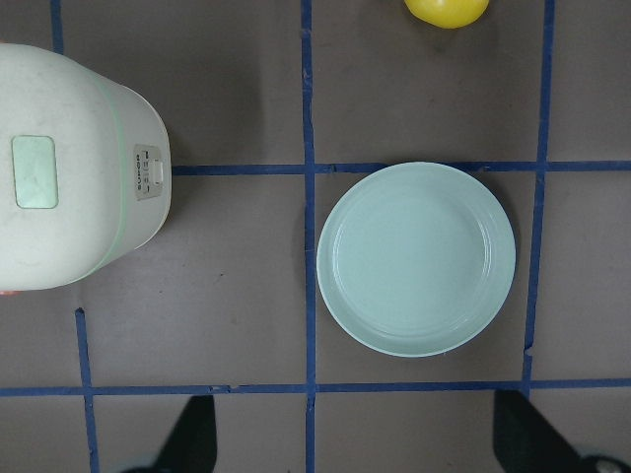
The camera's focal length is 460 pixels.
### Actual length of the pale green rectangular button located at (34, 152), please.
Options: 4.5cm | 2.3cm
4.5cm

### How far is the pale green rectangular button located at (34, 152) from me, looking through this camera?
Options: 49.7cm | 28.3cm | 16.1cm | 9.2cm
28.3cm

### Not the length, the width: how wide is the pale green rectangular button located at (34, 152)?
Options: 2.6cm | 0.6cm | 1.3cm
2.6cm

